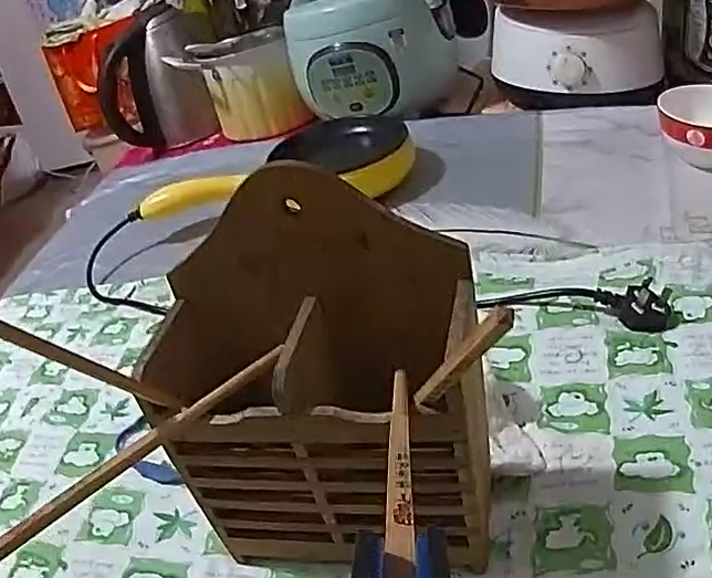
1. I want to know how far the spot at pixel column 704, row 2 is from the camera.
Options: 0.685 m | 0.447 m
0.685 m
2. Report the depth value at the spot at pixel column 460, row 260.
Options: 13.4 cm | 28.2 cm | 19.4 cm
28.2 cm
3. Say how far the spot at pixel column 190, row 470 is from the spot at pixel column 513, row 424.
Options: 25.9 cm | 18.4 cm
18.4 cm
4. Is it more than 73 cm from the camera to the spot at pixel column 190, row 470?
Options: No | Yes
No
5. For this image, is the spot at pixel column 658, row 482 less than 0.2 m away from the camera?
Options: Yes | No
No
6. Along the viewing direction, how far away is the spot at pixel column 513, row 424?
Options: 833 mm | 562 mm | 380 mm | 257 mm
380 mm
